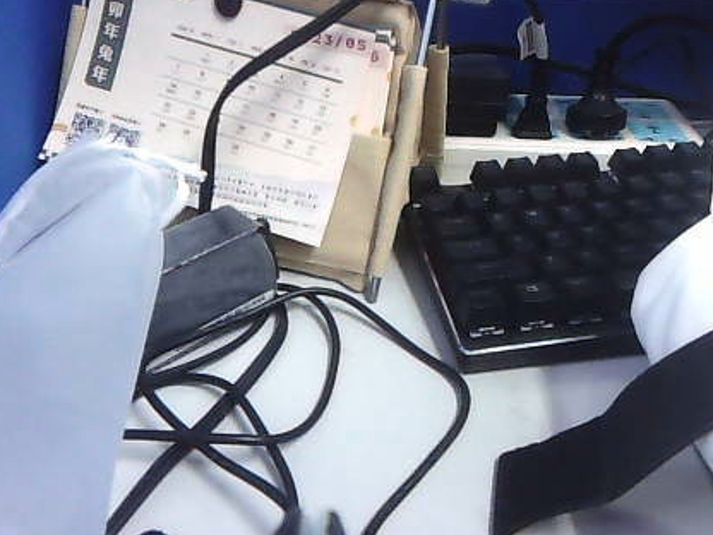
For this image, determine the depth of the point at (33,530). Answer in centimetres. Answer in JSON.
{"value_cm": 25.0}
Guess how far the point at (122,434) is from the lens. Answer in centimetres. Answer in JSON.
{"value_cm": 28.0}
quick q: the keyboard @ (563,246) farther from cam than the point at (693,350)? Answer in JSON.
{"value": true}
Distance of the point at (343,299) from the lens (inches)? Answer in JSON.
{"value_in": 15.1}
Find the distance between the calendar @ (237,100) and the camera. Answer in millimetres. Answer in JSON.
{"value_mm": 400}
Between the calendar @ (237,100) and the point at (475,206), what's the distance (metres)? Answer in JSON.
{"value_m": 0.136}
